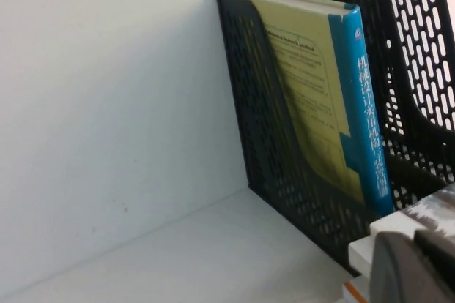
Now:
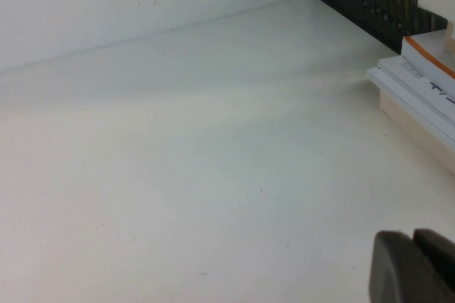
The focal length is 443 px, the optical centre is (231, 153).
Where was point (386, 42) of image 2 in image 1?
[326, 249]
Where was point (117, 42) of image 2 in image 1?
[55, 277]
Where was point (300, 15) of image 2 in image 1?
[240, 217]
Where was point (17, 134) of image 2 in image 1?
out of view
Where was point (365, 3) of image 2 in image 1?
[299, 209]
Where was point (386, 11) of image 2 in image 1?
[320, 222]
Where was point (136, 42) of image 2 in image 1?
[75, 274]
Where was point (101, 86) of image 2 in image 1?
out of view
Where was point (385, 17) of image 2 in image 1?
[321, 227]
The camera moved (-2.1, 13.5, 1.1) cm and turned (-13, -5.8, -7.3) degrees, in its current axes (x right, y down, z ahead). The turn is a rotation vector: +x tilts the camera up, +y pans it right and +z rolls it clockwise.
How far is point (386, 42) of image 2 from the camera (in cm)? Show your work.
Match in image 1: (326, 249)
Lens distortion: small
Without the rotation = (326, 249) rotated by (13, 5.8, 7.3) degrees = (364, 162)
Disparity in y = 162 - 42 = 120 px
Pixels from centre = 162 - 153 = 9 px
Depth = (focal length * move down - pixels from centre * move ahead) / disparity = (443 * 13.5 - 9 * 1.1) / 120 = (5980.5 - 9.9) / 120 = 5970.6 / 120 = 49.8 cm
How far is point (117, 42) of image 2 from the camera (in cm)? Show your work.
Match in image 1: (55, 277)
Lens distortion: small
Without the rotation = (55, 277) rotated by (13, 5.8, 7.3) degrees = (102, 152)
Disparity in y = 152 - 42 = 110 px
Pixels from centre = 152 - 153 = -1 px
Depth = (focal length * move down - pixels from centre * move ahead) / disparity = (443 * 13.5 - (-1) * 1.1) / 110 = (5980.5 - (-1.1)) / 110 = 5981.6 / 110 = 54.4 cm
